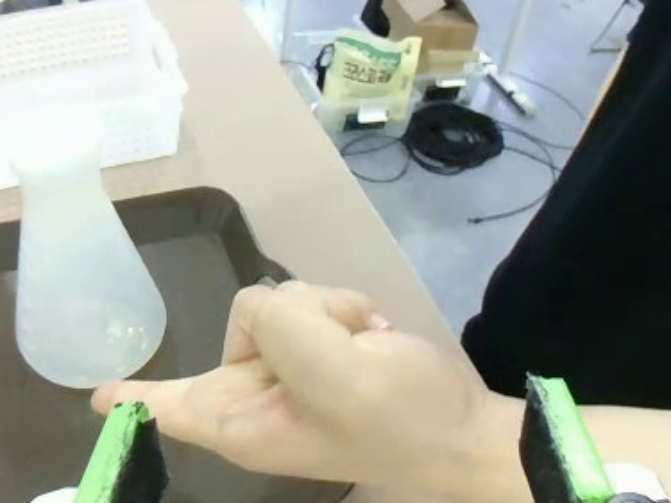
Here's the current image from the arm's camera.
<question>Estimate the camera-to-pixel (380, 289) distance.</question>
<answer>Roughly 50 cm.</answer>
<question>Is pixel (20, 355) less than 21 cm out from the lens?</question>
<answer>no</answer>
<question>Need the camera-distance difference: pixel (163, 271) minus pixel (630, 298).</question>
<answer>It's 11 cm farther away.</answer>
